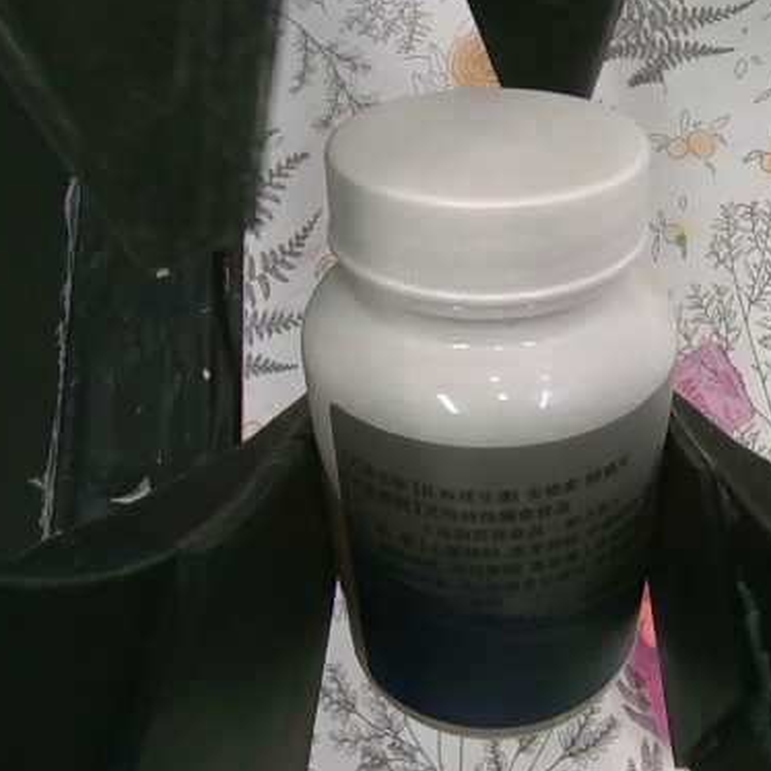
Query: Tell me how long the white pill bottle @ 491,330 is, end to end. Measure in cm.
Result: Best guess, 9.4 cm.
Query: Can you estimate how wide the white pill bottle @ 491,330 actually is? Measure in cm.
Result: I'd put it at 4.5 cm.
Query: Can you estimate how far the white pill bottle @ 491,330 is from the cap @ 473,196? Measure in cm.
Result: My estimate is 1.6 cm.
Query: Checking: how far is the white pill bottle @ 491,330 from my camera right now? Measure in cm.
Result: I'd estimate 8.9 cm.
